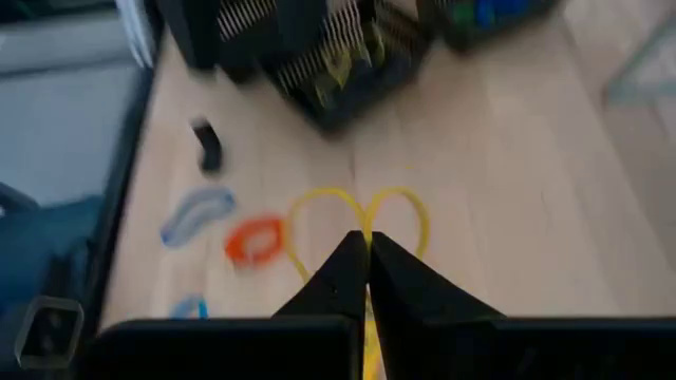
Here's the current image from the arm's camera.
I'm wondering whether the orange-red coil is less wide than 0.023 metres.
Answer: no
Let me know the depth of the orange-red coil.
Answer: 0.313 metres
